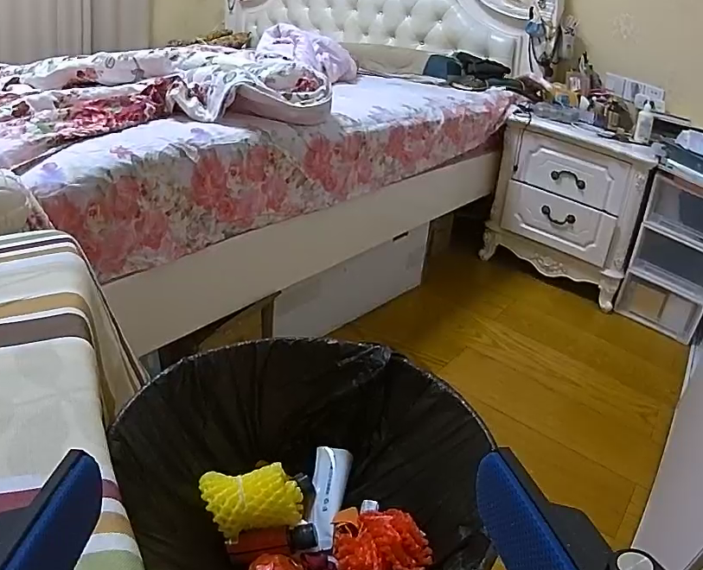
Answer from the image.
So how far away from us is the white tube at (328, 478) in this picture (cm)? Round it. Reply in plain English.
Approximately 42 cm.
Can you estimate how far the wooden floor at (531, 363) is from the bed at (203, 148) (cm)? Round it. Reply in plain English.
approx 102 cm
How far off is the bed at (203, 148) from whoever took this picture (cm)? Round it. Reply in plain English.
Its depth is about 83 cm.
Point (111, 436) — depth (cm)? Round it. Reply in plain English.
31 cm.
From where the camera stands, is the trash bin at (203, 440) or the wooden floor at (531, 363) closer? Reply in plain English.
The trash bin is nearer the lens.
